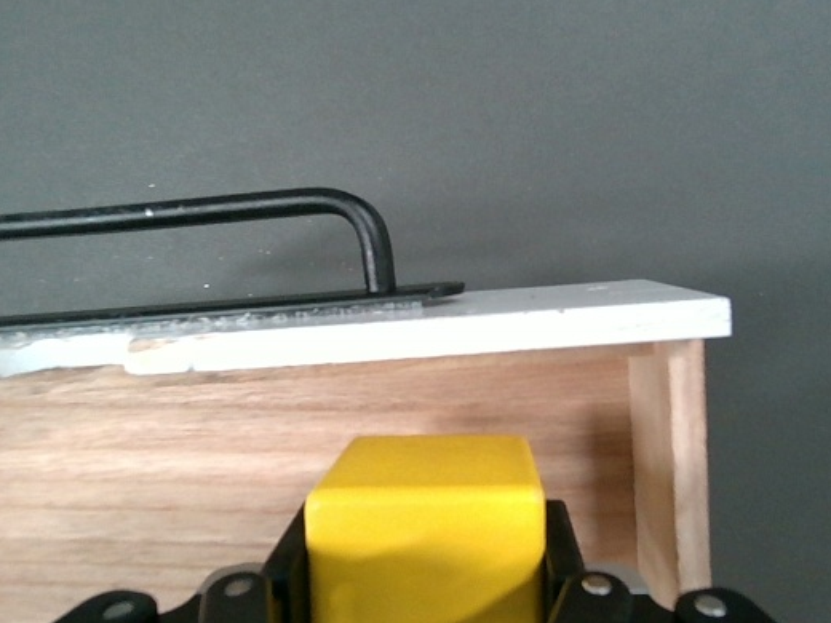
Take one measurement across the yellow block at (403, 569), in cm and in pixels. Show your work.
True size: about 4.6 cm
Edge pixels: (310, 569), (539, 569)
Size in pixels = 539 - 310 = 229 px
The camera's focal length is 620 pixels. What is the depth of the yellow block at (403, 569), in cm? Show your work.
Distance = focal length * true size / size in pixels = 620 * 4.6 / 229 = 12.5 cm
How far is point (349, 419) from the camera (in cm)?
20.7
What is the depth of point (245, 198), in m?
0.173
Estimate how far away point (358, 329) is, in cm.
14.1
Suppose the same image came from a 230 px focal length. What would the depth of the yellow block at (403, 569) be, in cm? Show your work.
Distance = focal length * true size / size in pixels = 230 * 4.6 / 229 = 4.6 cm
